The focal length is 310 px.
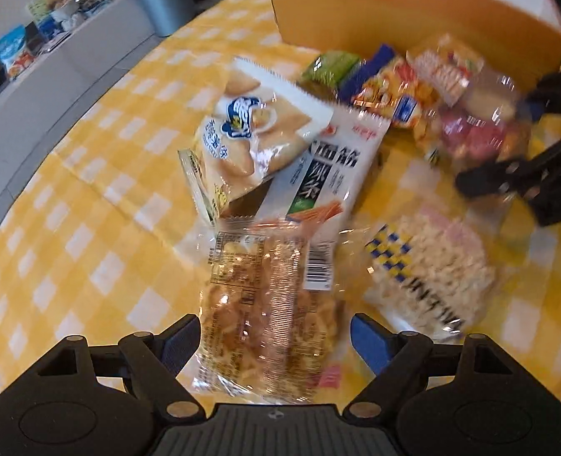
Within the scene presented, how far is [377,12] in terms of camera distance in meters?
0.224

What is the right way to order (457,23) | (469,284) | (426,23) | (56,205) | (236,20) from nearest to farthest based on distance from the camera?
(469,284), (457,23), (426,23), (56,205), (236,20)

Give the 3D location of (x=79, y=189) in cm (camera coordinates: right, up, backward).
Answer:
(-20.7, 4.3, -27.2)

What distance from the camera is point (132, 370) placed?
0.238 feet

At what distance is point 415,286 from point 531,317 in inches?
3.79

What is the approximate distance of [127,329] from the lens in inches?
7.64

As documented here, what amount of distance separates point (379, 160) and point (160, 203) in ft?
0.573

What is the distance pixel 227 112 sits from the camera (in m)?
0.191

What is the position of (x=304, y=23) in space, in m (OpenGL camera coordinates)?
(0.027, 0.222, -0.284)

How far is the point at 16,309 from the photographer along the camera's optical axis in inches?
8.67

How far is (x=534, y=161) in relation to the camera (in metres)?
0.114

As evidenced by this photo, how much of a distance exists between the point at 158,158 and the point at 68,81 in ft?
4.475

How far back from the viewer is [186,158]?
0.248 metres

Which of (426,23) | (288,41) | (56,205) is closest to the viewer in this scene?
(426,23)

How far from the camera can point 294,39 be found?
312 millimetres

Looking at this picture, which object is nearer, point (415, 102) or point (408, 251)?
point (408, 251)

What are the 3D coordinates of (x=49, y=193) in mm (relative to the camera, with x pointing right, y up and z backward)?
(-263, 43, -282)

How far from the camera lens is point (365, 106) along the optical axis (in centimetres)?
20.9

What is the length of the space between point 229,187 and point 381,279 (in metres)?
0.102

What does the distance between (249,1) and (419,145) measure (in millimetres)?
408

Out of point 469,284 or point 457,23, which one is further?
point 457,23

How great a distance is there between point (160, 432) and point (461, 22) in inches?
11.93

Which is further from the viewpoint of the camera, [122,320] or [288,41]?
[288,41]
